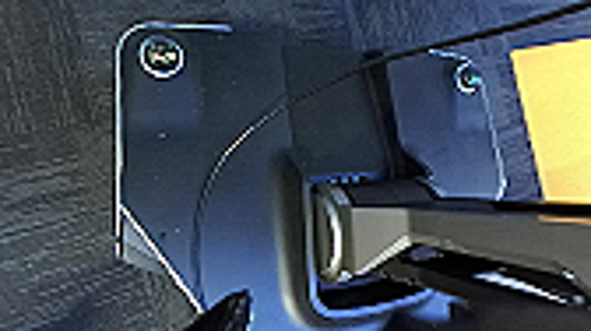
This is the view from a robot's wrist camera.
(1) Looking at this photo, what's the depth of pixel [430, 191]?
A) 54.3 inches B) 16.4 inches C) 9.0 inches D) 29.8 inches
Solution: B) 16.4 inches
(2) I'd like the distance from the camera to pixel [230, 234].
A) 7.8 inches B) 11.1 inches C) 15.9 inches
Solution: C) 15.9 inches
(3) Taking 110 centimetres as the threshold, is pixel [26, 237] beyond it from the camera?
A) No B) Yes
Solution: A) No
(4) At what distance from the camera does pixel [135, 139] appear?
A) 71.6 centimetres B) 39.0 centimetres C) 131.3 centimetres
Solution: B) 39.0 centimetres
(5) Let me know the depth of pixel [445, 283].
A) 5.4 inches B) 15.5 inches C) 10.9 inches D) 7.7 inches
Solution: C) 10.9 inches
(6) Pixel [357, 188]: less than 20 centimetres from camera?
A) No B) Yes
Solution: A) No
